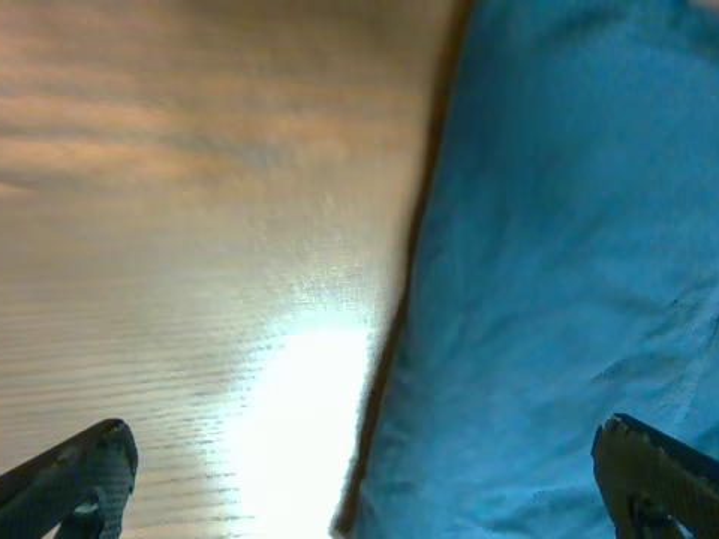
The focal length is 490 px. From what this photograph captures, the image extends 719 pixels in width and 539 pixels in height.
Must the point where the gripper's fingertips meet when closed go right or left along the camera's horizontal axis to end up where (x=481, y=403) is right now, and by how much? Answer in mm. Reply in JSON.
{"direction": "right", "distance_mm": 58}

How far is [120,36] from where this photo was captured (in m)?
0.183

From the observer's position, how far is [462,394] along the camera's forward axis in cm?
22.9

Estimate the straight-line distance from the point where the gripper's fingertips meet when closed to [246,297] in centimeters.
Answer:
12.7

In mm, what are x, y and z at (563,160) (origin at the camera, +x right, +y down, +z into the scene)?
(90, -48, 213)

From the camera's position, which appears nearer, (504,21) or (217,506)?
(504,21)

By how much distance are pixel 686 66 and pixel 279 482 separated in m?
0.266

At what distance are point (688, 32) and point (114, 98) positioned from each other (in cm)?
24.3

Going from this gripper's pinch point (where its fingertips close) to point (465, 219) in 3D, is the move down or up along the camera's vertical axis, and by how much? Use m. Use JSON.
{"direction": "up", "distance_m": 0.056}

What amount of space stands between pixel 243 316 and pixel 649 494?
167 mm

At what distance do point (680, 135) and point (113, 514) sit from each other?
254 mm

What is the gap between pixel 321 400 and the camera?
0.226 meters

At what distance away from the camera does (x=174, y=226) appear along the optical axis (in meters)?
0.200

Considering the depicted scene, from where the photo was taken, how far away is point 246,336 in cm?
21.4

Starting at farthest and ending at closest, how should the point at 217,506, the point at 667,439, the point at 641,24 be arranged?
the point at 217,506
the point at 641,24
the point at 667,439

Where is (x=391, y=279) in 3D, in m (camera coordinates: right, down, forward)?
(0.014, 0.004, 0.219)

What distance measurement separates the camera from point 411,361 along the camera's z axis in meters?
0.225

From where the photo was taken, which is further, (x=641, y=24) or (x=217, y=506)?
(x=217, y=506)

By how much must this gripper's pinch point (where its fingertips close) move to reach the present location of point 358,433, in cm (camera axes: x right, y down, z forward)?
(-0.1, 4.5, 13.7)

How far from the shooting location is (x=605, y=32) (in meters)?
0.202

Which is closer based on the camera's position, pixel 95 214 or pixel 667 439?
pixel 667 439

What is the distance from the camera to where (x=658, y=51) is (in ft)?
0.684

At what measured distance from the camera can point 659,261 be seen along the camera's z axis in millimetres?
228

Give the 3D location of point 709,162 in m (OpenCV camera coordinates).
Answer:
(0.163, -0.050, 0.222)

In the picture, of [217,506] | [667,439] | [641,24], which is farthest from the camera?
[217,506]

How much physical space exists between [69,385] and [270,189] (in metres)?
0.120

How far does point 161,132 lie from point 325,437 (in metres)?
0.152
